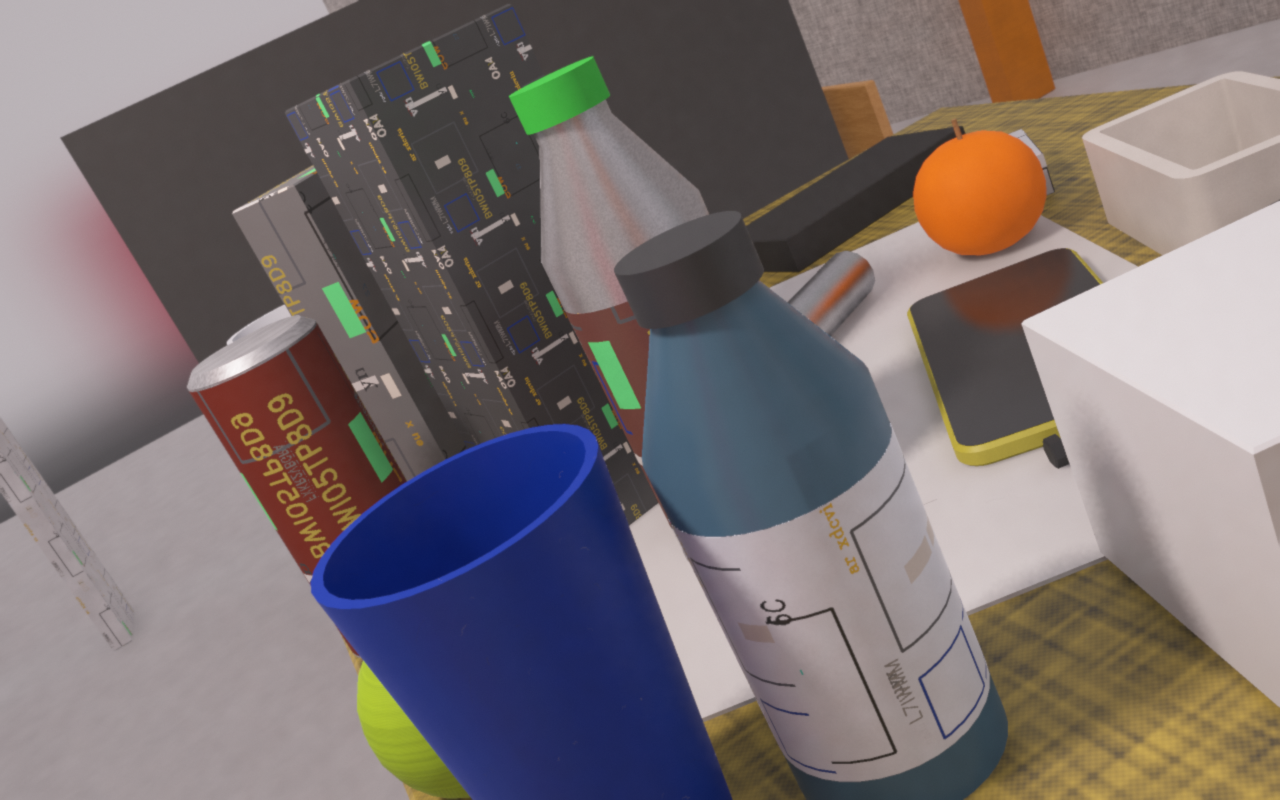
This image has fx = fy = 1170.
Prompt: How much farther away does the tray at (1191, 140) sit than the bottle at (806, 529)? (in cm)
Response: The extra depth of the tray at (1191, 140) over the bottle at (806, 529) is 29.3 centimeters.

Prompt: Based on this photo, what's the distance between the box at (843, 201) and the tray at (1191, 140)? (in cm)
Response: A straight line from the box at (843, 201) to the tray at (1191, 140) would be 20.9 centimeters long.

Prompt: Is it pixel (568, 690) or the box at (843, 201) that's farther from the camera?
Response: Comparing pixel (568, 690) with the box at (843, 201), the object at greater depth is the box at (843, 201).

